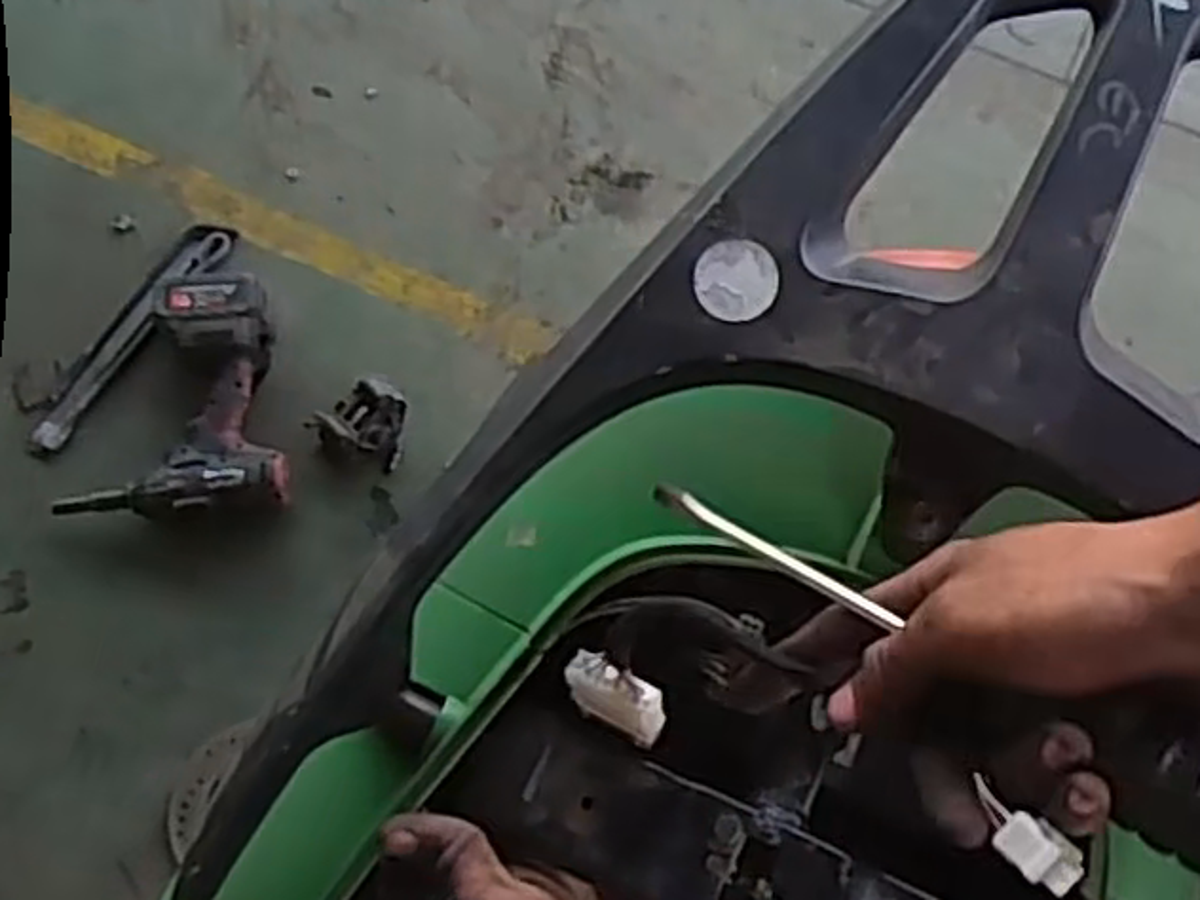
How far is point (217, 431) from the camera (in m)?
1.26
